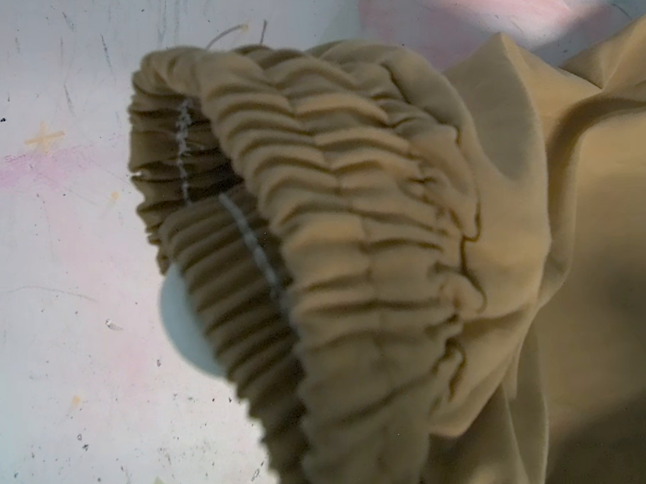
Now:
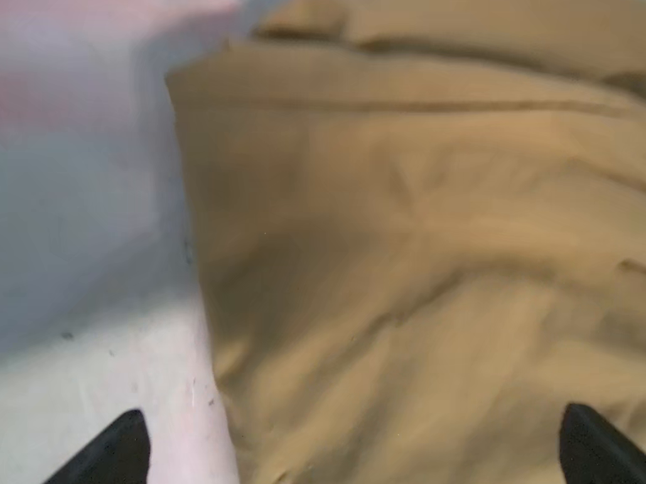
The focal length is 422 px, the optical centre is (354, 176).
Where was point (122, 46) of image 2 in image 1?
[538, 33]
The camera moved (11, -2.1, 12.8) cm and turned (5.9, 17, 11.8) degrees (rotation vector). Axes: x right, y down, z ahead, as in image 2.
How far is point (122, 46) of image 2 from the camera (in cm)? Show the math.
In image 1: (538, 33)
Lens distortion: small, but non-square pixels can throw off triangulation
Estimated depth ≈ 17.1 cm
